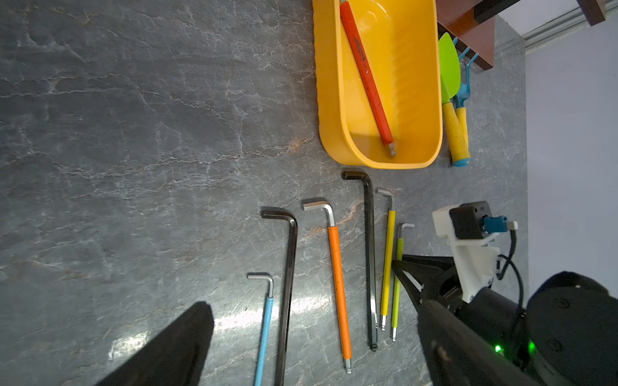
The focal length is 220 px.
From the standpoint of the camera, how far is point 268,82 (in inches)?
9.37

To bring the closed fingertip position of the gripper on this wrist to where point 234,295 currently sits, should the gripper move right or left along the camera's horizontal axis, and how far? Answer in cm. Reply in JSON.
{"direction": "left", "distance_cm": 7.7}

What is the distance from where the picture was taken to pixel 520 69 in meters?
0.581

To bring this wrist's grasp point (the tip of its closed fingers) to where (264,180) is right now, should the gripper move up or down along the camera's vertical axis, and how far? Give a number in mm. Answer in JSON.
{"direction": "up", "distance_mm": 60}

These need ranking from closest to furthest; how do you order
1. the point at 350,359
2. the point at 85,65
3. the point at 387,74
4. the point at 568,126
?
the point at 85,65 < the point at 350,359 < the point at 387,74 < the point at 568,126

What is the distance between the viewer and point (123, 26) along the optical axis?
180mm

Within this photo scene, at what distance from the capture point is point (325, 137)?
0.806 ft

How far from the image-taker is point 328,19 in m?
0.219

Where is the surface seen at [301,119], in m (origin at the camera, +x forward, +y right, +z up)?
(0.256, -0.012, 0.078)

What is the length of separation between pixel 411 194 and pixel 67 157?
1.283 feet

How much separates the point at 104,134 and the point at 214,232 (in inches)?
4.45

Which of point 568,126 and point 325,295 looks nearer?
point 325,295

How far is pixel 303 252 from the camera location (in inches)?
10.00

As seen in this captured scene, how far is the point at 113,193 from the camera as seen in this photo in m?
0.175

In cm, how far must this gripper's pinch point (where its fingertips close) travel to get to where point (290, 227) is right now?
15.0

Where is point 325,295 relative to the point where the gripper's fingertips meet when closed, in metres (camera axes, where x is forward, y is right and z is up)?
(0.172, 0.017, -0.071)

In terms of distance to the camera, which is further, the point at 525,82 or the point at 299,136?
the point at 525,82

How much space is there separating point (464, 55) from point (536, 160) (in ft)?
1.228

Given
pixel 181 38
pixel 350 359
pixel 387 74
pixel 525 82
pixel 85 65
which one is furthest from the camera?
pixel 525 82

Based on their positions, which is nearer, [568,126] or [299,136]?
[299,136]

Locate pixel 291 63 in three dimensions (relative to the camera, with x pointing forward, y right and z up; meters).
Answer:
(0.252, -0.023, 0.138)

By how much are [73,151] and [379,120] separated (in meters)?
0.313

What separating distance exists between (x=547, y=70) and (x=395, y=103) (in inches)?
22.86

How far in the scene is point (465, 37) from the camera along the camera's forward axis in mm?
408

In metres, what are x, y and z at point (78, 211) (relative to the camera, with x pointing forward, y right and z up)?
(0.165, -0.178, -0.015)

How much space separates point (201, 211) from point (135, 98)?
104 mm

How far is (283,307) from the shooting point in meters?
0.238
